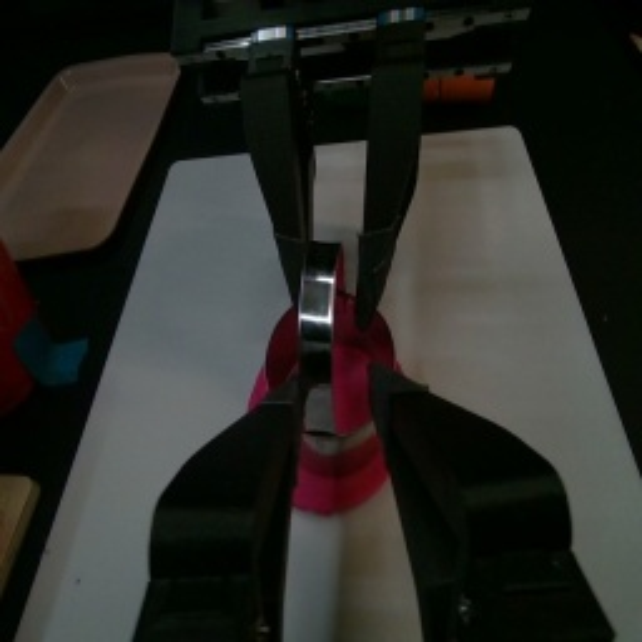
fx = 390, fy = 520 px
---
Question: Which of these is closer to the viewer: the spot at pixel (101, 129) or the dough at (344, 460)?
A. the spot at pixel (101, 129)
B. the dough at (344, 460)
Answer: B

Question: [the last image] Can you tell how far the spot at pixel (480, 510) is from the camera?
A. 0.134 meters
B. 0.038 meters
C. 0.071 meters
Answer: C

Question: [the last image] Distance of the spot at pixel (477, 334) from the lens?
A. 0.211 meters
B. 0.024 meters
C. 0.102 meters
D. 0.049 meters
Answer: A

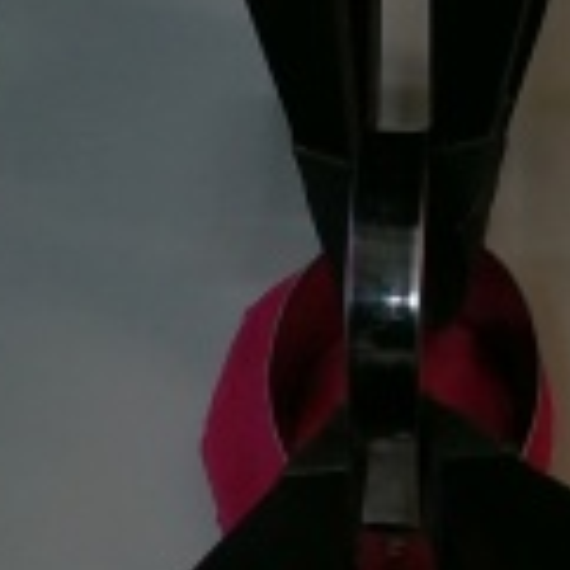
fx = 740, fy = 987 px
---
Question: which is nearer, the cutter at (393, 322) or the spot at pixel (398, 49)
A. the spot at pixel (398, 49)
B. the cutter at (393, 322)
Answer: B

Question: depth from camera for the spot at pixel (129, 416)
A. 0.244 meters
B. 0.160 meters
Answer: B

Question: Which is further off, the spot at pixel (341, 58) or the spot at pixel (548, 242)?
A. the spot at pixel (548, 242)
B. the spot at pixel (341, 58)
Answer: A

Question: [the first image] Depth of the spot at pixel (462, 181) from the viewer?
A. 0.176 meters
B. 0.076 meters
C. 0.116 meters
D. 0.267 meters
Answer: D

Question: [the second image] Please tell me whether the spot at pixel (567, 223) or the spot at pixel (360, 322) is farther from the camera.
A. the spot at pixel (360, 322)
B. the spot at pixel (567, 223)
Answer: B

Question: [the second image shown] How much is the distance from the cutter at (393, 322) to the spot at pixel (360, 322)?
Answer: 0.005 meters

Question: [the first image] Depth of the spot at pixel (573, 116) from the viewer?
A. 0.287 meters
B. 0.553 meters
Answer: A

